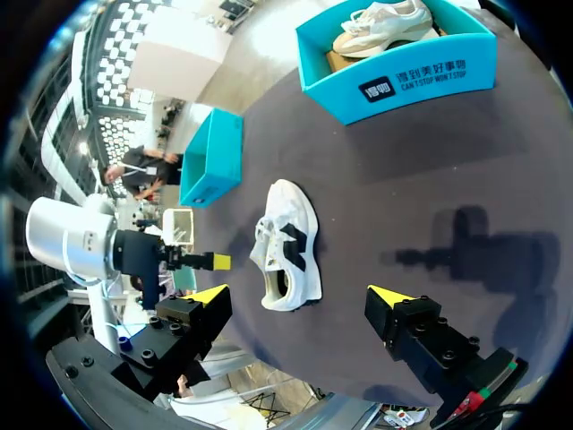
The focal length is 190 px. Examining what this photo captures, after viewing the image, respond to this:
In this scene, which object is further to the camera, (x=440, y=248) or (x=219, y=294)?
(x=440, y=248)

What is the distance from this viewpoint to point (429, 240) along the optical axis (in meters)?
0.254

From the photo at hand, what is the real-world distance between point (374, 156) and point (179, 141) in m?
6.658

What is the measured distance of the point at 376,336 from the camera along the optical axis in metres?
0.297

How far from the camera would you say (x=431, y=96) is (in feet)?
0.746

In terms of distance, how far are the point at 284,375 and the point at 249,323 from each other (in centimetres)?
159.6

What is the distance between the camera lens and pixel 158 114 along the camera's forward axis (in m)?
4.710

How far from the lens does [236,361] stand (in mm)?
1349

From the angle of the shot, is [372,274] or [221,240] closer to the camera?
[372,274]

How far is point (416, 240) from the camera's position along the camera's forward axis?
0.269 meters

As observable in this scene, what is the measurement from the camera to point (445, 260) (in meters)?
0.232

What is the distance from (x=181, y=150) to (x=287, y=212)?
5929 millimetres

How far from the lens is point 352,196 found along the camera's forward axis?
1.168 feet

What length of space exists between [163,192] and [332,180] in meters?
7.668

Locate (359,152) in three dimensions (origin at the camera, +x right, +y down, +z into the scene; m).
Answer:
(0.121, -0.135, 0.347)

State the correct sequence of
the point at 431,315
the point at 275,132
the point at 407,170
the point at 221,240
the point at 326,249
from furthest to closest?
the point at 221,240 > the point at 275,132 > the point at 326,249 > the point at 407,170 > the point at 431,315

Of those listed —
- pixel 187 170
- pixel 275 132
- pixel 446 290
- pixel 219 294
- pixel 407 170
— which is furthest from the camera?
pixel 187 170

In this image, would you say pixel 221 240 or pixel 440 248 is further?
pixel 221 240

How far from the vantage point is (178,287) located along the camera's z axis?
1.216m

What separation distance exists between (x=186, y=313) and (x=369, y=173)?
0.349 metres

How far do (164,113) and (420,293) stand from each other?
812.2 centimetres

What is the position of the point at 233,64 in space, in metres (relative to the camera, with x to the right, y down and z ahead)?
(-1.539, -3.634, 3.089)

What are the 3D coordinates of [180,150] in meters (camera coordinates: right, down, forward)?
(-3.691, -2.185, 4.732)
